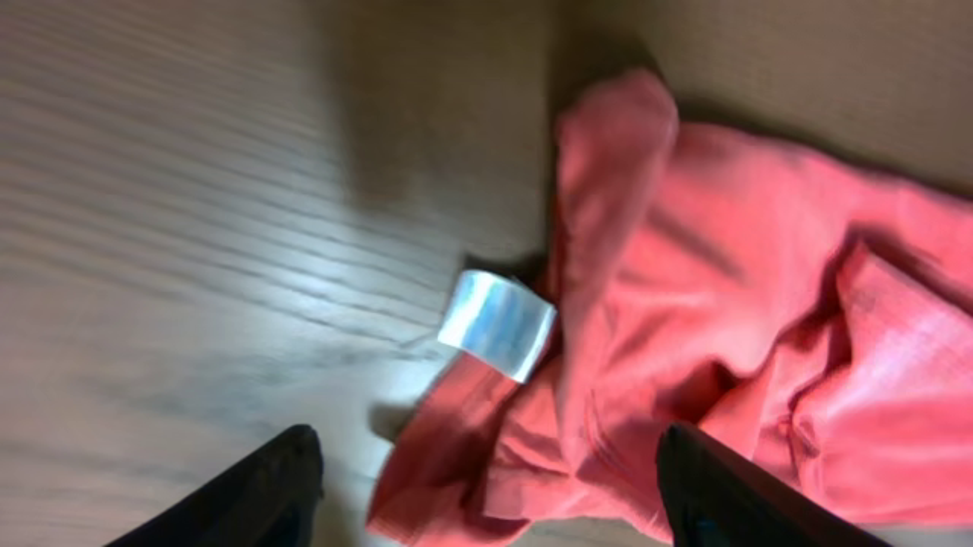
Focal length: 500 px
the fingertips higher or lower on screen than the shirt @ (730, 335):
lower
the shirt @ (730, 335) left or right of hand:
right
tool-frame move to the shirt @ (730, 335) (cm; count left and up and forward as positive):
-8.4, -2.2, 7.3
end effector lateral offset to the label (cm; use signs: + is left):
-0.3
